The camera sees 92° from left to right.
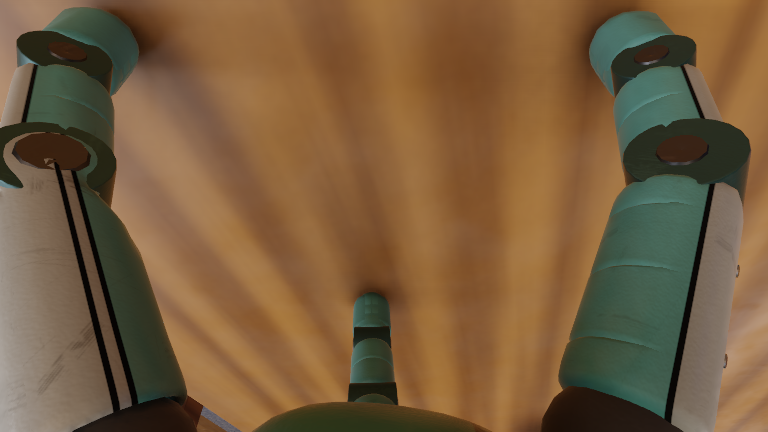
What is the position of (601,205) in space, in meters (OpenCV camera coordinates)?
(0.093, -0.005, 0.160)

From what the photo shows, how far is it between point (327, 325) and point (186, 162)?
0.121 m

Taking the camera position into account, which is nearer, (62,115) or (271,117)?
(62,115)

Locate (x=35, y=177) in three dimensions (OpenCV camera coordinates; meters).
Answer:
(-0.057, -0.006, 0.061)

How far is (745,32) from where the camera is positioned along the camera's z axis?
4.50 inches

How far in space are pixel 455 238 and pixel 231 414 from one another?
249 millimetres

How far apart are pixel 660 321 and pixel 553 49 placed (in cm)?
9.3

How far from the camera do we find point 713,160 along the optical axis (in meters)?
0.064

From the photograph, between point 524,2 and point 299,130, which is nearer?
point 524,2

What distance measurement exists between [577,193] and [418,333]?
0.122 m

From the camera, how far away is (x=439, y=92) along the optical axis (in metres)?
0.124

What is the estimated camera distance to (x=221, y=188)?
0.485ft

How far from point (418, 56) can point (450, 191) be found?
0.056 m

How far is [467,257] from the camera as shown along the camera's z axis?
0.180m

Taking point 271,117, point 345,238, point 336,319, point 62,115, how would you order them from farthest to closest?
point 336,319 → point 345,238 → point 271,117 → point 62,115

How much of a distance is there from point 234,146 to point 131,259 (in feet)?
0.266

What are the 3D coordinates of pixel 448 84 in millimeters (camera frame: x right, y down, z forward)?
(21, -43, 122)

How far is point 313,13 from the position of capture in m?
0.107

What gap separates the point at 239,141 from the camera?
13.4cm

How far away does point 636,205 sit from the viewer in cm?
6.6

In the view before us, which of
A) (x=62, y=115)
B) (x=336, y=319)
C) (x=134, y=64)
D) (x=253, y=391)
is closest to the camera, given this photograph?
(x=62, y=115)

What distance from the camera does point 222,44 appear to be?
4.41 inches

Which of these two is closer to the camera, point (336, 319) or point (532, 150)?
point (532, 150)
